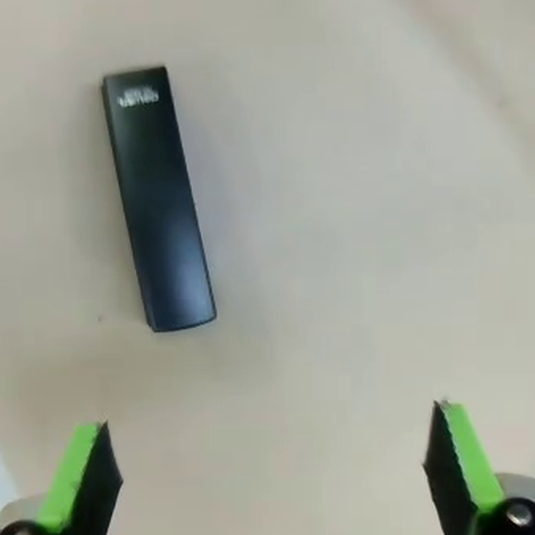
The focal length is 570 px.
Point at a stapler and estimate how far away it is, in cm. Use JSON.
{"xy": [159, 198], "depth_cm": 23.0}
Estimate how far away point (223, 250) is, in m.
0.284
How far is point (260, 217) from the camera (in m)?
0.285
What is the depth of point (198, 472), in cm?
29.9
